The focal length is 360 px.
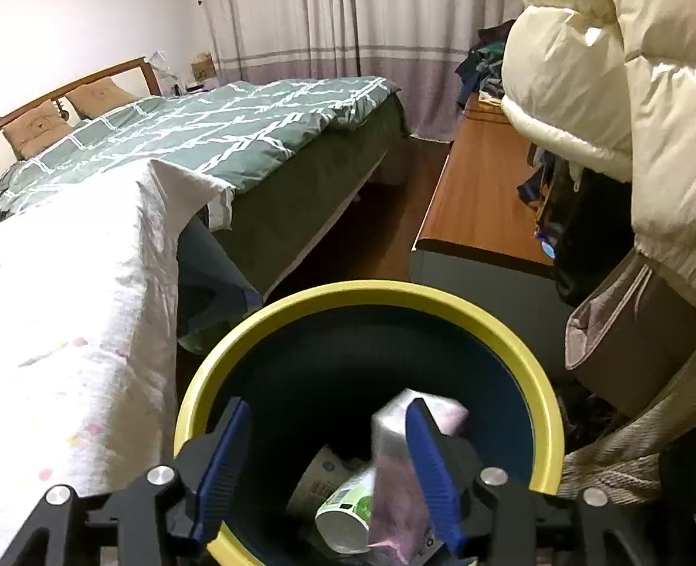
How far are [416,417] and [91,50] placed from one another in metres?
3.279

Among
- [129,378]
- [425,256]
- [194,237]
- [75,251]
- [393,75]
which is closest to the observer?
[129,378]

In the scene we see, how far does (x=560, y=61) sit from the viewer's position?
0.188 metres

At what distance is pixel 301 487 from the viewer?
0.298 m

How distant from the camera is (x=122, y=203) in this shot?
0.311 meters

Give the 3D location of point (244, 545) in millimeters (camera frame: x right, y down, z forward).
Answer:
(-53, 136, 146)

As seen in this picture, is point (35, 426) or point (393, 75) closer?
point (35, 426)

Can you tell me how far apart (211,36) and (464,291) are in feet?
11.409

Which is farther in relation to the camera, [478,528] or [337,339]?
[337,339]

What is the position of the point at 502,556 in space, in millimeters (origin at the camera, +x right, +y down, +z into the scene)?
(30, 49, 47)

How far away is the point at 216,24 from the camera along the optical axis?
100.90 inches

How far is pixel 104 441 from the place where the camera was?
140mm

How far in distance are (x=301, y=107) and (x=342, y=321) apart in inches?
52.08

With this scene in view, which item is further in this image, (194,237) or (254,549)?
(194,237)

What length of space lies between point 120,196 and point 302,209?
0.795m

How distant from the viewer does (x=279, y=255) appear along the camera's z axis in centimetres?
102.5

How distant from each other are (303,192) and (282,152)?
16.6cm

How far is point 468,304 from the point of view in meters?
0.256

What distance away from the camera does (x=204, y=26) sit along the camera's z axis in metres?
2.608

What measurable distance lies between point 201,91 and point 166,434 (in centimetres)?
351.5

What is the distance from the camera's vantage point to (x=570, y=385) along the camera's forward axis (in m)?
0.537

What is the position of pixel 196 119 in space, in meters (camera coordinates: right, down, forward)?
(-0.705, -0.802, 1.491)

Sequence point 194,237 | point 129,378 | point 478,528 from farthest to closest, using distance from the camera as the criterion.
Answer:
point 194,237, point 129,378, point 478,528
